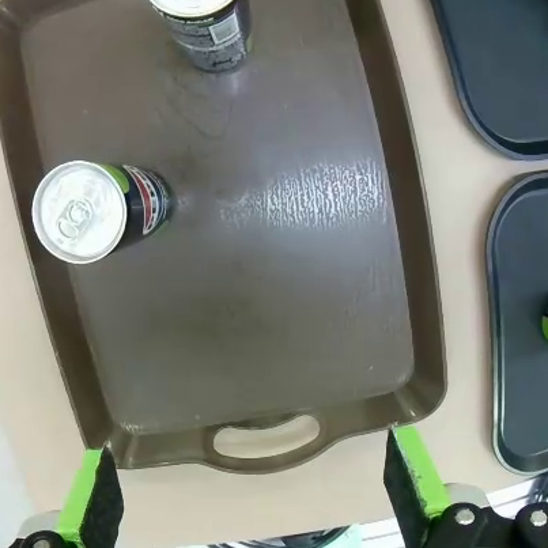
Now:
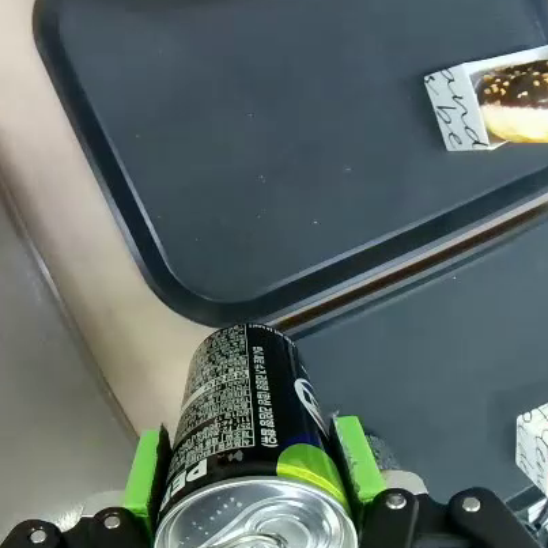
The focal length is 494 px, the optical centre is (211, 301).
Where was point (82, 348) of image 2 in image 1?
[387, 143]
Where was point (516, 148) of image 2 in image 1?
out of view
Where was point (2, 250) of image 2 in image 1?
[337, 42]
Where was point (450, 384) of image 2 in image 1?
out of view
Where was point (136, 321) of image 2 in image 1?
[434, 135]
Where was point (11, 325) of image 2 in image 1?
[327, 106]
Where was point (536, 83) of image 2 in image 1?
out of view
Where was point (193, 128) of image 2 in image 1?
[496, 9]
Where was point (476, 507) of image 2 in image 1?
on the gripper
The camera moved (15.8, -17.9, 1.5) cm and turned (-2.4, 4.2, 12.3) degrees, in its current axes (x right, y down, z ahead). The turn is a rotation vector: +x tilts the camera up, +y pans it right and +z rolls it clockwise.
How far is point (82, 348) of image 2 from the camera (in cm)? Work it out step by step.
Match in image 1: (387, 143)
Lens distortion: too large to triangulate
Depth by eye ≈ 31.2 cm
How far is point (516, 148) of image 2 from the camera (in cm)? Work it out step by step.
Match in image 1: out of view, so can't triangulate
Depth by eye ≈ 28.6 cm
